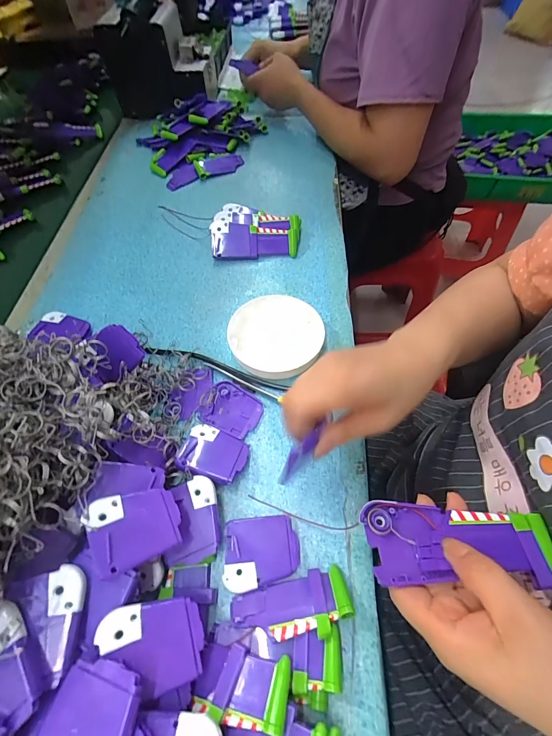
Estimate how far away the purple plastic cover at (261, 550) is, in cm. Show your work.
Endpoints: (257, 517), (257, 589)
Real size ≈ 6.1 cm
Apparent size = 589 − 517 = 72 px
Focal length ≈ 340 px
Distance = focal length × real size / apparent size = 340 × 6.1 / 72 = 28.8 cm
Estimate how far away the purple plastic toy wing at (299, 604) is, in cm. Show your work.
Endpoints: (233, 623), (346, 582)
Real size ≈ 9.2 cm
Apparent size = √((346 − 233)² + (623 − 582)²) = 120 px
Distance = focal length × real size / apparent size = 340 × 9.2 / 120 = 26.1 cm
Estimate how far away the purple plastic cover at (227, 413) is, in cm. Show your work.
Endpoints: (208, 398), (259, 422)
Real size ≈ 6.0 cm
Apparent size = √((259 − 208)² + (422 − 398)²) = 56 px
Distance = focal length × real size / apparent size = 340 × 6.0 / 56 = 36.4 cm
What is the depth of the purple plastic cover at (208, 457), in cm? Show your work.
Endpoints: (185, 442), (243, 469)
Real size ≈ 6.1 cm
Apparent size = √((243 − 185)² + (469 − 442)²) = 64 px
Distance = focal length × real size / apparent size = 340 × 6.1 / 64 = 32.4 cm
